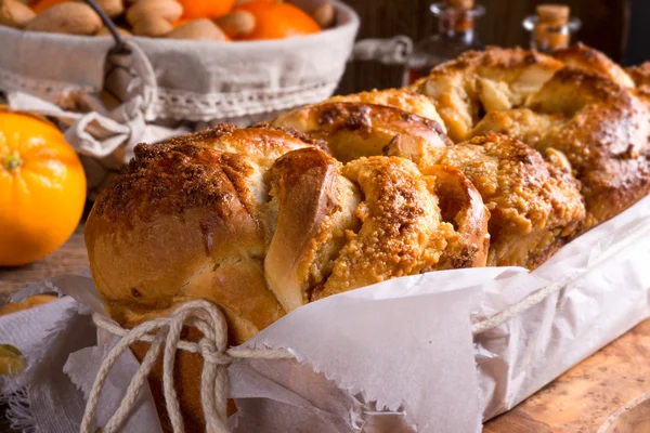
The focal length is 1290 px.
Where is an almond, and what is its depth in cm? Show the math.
Location: (198, 31)
Edge pixels: (170, 31), (224, 34)
Apparent size = √((224 − 170)² + (34 − 31)²) = 54 px
Real size ≈ 3.7 cm
Distance = focal length × real size ÷ apparent size = 1290 × 3.7 ÷ 54 = 88.4 cm
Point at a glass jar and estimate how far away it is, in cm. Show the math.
Location: (551, 27)
Edge pixels: (531, 37), (574, 17)
Apparent size = √((574 − 531)² + (37 − 17)²) = 47 px
Real size ≈ 3.6 cm
Distance = focal length × real size ÷ apparent size = 1290 × 3.6 ÷ 47 = 98.8 cm
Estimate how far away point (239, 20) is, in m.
0.92
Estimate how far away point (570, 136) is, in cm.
71.7
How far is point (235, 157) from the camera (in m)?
0.62
